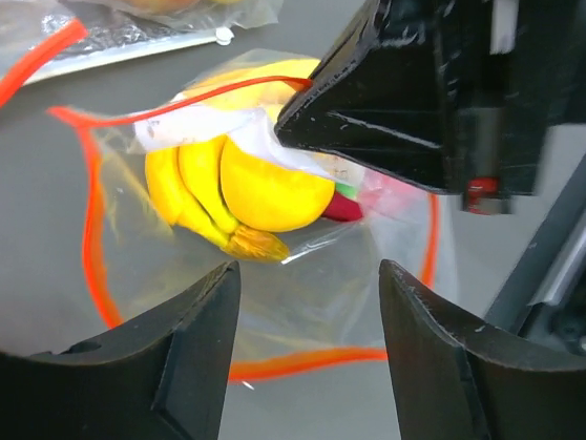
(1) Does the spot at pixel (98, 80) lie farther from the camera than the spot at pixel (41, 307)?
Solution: Yes
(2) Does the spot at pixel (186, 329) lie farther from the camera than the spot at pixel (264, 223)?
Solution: No
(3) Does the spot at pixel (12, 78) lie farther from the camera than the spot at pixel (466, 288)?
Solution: No
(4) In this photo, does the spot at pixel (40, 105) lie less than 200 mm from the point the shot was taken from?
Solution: No
